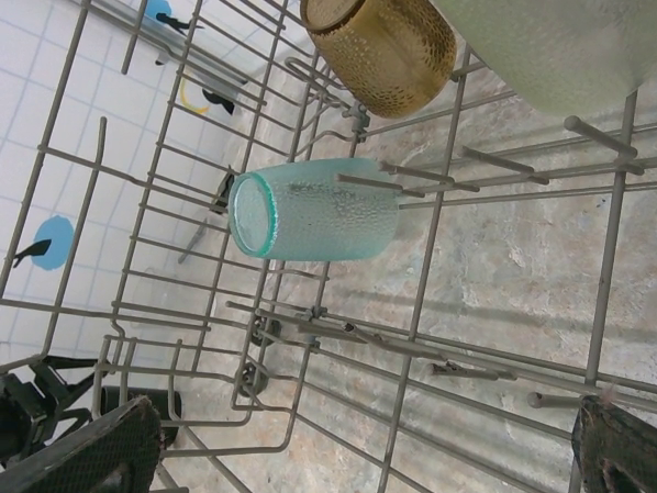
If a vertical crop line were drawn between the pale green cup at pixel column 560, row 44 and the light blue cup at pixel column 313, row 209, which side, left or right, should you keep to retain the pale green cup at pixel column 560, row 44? Right.
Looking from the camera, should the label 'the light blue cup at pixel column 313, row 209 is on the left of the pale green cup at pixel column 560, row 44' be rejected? No.
